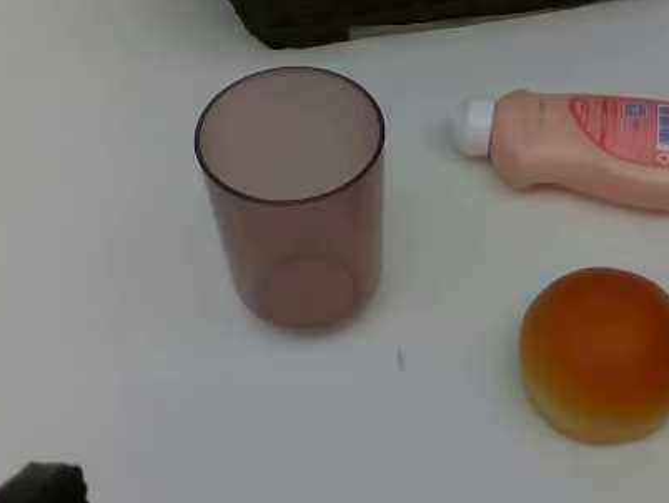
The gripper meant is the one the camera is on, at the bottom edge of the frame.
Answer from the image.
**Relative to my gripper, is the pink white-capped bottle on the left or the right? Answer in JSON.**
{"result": "right"}

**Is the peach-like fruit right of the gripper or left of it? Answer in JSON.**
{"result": "right"}

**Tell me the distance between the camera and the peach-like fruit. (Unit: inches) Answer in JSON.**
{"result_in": 14.8}

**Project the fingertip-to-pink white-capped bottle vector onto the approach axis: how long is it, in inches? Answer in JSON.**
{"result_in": 13.0}

